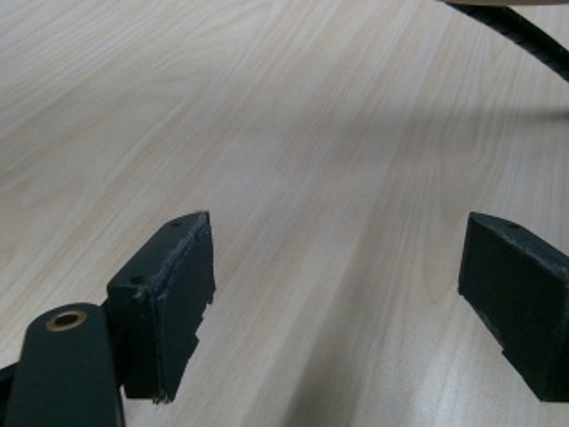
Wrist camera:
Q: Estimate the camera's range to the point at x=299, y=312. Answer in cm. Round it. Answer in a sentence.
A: From the lens, the point at x=299, y=312 is about 15 centimetres away.
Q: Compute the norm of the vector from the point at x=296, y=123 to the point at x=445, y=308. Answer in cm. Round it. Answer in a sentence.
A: The point at x=445, y=308 lies at a distance from the point at x=296, y=123 of about 12 centimetres.
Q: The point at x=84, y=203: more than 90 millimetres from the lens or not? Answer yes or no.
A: Yes
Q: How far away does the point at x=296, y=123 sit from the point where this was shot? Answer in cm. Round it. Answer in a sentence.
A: The distance between the lens and the point at x=296, y=123 is 22 centimetres.
